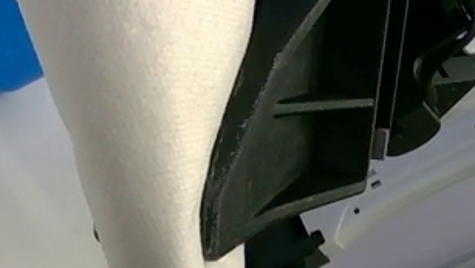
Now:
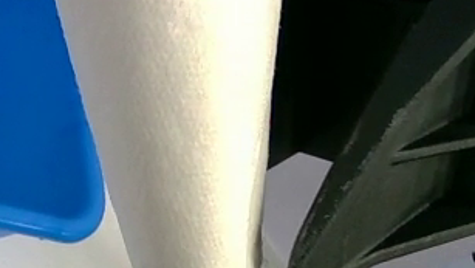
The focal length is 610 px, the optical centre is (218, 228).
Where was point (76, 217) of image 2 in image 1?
hidden
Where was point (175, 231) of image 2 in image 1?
moved
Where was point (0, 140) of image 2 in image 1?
hidden
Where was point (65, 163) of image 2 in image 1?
hidden
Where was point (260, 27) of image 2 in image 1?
moved
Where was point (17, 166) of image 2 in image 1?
hidden
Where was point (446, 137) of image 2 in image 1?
moved
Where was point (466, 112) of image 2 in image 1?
moved
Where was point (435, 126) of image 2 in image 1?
moved
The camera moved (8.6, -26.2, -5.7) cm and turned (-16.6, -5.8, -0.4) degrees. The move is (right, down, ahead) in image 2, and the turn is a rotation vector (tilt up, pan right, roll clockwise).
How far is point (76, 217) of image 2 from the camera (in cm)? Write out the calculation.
In image 1: hidden, so can't triangulate
Depth by eye: about 44.6 cm
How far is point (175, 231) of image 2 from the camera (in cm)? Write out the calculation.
In image 1: it moved, so can't triangulate
Depth by eye: about 9.3 cm
